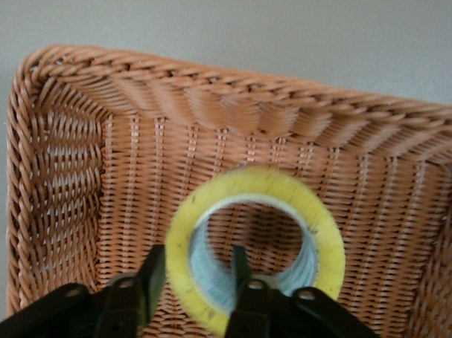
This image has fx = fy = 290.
> Gripper fingertips — closer to the tape @ x=201, y=281 or the basket @ x=117, y=133?
[1] the tape
[2] the basket
1
